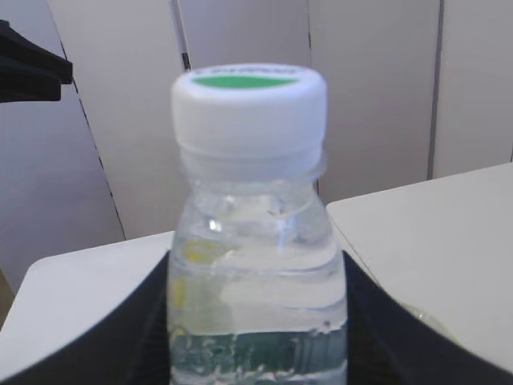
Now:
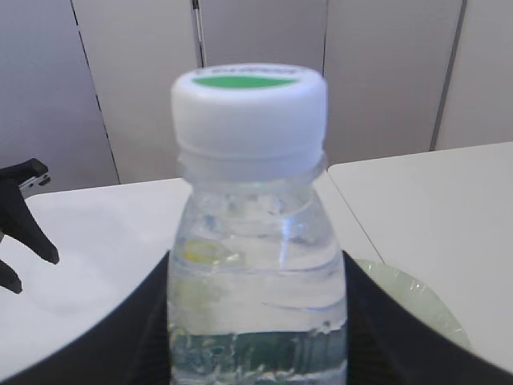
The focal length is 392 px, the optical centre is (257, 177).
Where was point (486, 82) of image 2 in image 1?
[471, 109]
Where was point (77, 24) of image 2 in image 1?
[77, 92]
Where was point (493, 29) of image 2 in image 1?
[469, 60]
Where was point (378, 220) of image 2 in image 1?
[378, 254]
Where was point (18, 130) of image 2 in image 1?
[25, 196]
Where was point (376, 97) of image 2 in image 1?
[367, 133]
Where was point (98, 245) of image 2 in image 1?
[105, 303]
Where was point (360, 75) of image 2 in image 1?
[349, 114]
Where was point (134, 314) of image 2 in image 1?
on the gripper
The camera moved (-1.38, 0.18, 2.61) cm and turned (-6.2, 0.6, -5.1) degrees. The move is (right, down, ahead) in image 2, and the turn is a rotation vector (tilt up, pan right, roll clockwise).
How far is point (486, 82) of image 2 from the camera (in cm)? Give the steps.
Same point in image 1: (471, 109)
Lens distortion: small
Without the rotation = (471, 109) rotated by (6.2, -0.6, 5.1) degrees = (478, 85)
Disparity in x = 478 - 486 = -8 px, too small to triangulate
Depth ≈ 117.9 cm
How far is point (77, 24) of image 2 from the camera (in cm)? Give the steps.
Same point in image 1: (77, 92)
Lens distortion: small
Without the rotation = (77, 92) rotated by (6.2, -0.6, 5.1) degrees = (77, 29)
Disparity in y = 29 - 24 = 5 px, too small to triangulate
Depth ≈ 107.2 cm
